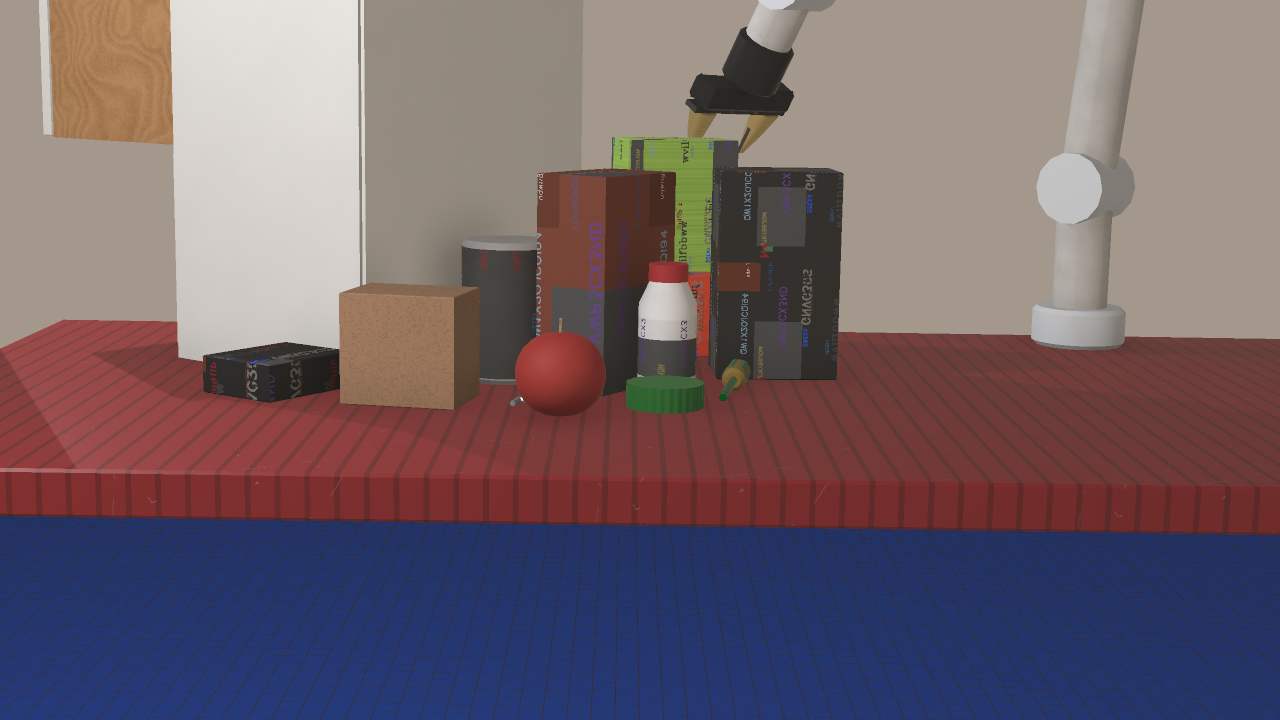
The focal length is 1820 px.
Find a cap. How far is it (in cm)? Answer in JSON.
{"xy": [665, 394], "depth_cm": 130.5}
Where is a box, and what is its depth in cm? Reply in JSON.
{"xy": [409, 345], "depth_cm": 130.3}
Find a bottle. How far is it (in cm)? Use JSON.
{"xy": [667, 323], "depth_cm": 135.8}
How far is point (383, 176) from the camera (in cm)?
137.4
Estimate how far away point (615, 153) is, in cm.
163.4
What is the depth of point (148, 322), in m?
1.71
